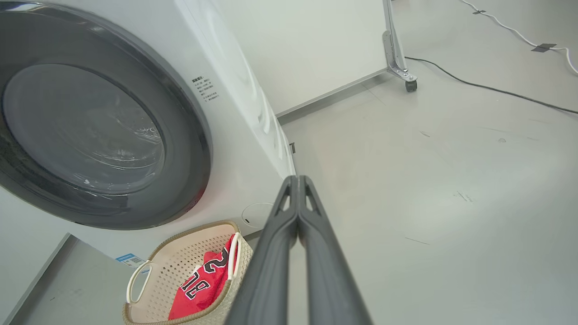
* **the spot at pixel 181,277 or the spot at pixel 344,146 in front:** The spot at pixel 181,277.
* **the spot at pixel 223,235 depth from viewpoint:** 23.9 inches.
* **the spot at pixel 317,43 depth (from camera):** 37.2 inches.
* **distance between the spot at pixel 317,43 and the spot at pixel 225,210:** 32.0 inches.
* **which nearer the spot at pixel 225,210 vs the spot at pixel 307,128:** The spot at pixel 225,210.
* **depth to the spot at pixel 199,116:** 16.1 inches.
